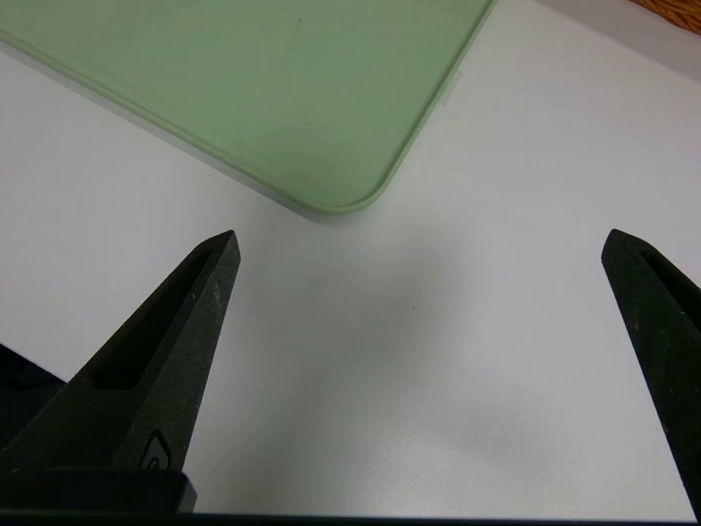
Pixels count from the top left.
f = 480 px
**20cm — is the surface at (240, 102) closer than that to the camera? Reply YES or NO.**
NO.

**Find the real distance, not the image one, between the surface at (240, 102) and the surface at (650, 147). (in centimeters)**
27.0cm.

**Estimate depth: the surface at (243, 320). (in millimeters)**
264mm.

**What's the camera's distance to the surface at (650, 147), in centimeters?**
30.4cm.

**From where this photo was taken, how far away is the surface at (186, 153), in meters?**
0.290m.

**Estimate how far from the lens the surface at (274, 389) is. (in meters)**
0.254m.

